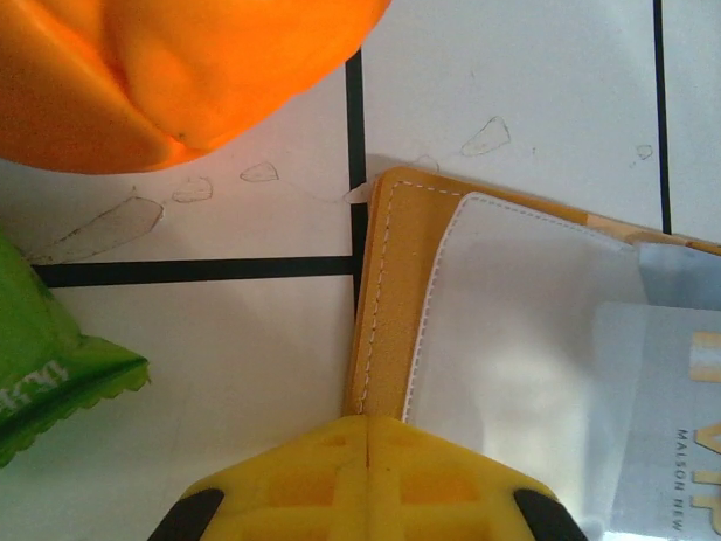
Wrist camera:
[request] Need to know the nearer one: the spot at pixel 619,181 or the spot at pixel 403,170.
[reply] the spot at pixel 403,170
[request] Compare the depth of the spot at pixel 140,467 and the spot at pixel 441,250. Which is farther?
[reply] the spot at pixel 441,250
[request] Say the depth of the spot at pixel 374,185.
[reply] roughly 9.9 cm
[request] Find the depth of the spot at pixel 450,374.
[reply] roughly 10.4 cm
[request] What's the distance to the spot at pixel 693,235 from the camera position?
[reply] roughly 14.2 cm
